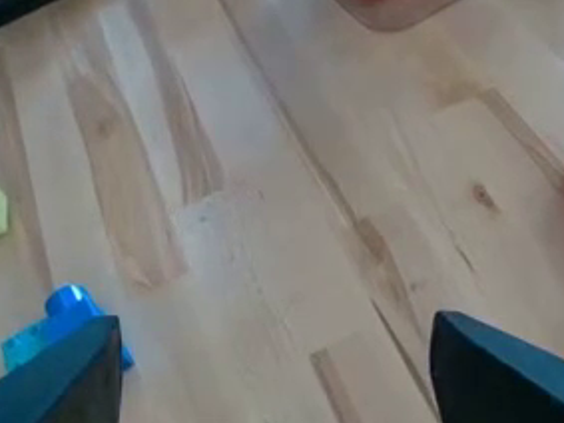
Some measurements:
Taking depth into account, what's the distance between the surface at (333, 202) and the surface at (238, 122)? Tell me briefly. Looks like 9.9 cm.
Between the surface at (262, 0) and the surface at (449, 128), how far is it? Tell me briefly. It's about 19.5 cm.
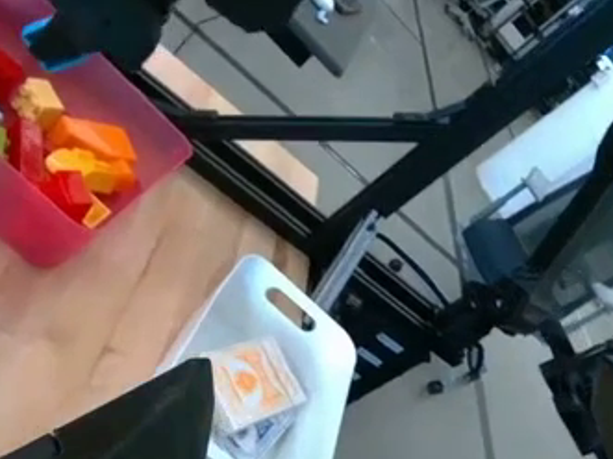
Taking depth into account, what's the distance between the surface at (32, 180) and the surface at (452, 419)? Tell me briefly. Looks like 218.0 cm.
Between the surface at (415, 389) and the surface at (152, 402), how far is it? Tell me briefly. It's about 231.7 cm.
